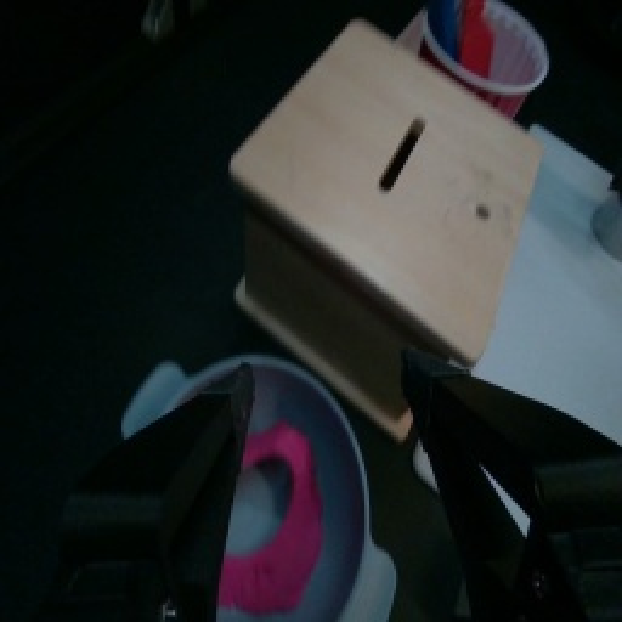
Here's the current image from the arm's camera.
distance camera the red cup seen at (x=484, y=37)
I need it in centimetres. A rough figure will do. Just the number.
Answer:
36
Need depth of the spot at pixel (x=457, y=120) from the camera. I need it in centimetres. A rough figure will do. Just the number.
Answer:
27
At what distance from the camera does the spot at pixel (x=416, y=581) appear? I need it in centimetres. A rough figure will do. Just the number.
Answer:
25
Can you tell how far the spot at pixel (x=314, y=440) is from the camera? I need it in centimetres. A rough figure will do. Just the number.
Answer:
25
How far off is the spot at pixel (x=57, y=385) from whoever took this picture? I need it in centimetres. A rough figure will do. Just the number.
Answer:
27
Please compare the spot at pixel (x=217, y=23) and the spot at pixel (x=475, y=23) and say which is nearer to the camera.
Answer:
spot at pixel (x=475, y=23)
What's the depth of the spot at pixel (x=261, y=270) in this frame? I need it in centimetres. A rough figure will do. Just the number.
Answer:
27
